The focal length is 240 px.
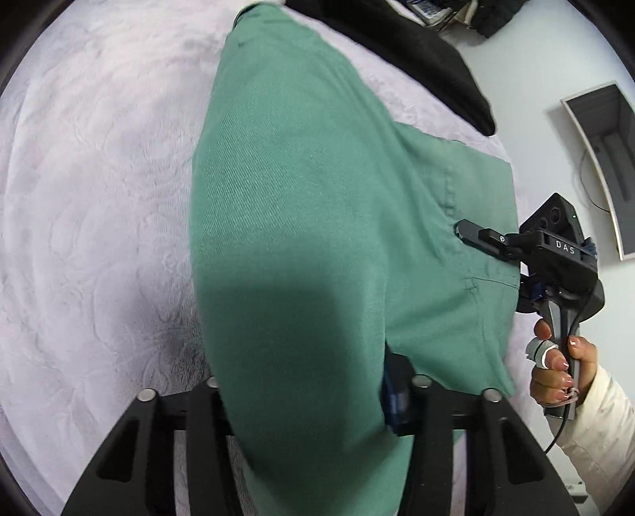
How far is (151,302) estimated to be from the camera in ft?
0.342

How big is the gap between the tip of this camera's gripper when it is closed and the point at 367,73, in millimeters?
296

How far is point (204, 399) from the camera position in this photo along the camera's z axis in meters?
0.070

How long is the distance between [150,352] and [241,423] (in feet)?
0.229

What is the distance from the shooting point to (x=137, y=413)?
5.5cm

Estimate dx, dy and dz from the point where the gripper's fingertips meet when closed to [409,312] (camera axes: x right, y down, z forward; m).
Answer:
(0.064, -0.004, 0.030)

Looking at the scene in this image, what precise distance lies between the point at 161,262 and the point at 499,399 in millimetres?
166

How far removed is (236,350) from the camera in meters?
0.072

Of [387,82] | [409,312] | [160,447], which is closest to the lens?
[160,447]

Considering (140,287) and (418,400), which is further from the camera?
(140,287)

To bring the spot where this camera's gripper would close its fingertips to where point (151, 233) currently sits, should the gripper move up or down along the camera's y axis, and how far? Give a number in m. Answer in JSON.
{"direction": "up", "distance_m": 0.054}

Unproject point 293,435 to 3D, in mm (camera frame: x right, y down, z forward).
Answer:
(-9, 58, 72)

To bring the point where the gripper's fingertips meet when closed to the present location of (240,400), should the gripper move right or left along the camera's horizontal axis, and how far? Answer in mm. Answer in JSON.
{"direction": "left", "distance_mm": 26}

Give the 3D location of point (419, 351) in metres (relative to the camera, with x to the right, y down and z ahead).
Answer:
(0.073, 0.059, 0.158)

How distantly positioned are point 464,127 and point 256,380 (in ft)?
1.490

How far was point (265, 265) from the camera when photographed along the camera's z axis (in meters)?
0.074

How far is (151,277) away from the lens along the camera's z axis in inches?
4.18

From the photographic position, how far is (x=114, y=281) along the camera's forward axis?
0.096 meters

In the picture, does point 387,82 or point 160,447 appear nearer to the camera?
point 160,447

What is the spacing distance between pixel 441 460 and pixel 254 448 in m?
0.064

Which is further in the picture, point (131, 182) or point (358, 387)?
point (131, 182)

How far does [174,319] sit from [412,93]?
0.378 metres

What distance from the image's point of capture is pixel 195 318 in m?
0.116

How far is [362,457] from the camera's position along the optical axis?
77mm

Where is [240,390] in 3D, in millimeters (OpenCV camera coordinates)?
(-26, 40, 71)

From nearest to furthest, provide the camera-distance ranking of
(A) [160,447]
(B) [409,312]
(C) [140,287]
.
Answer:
(A) [160,447], (C) [140,287], (B) [409,312]

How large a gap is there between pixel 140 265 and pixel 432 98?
42.6 cm
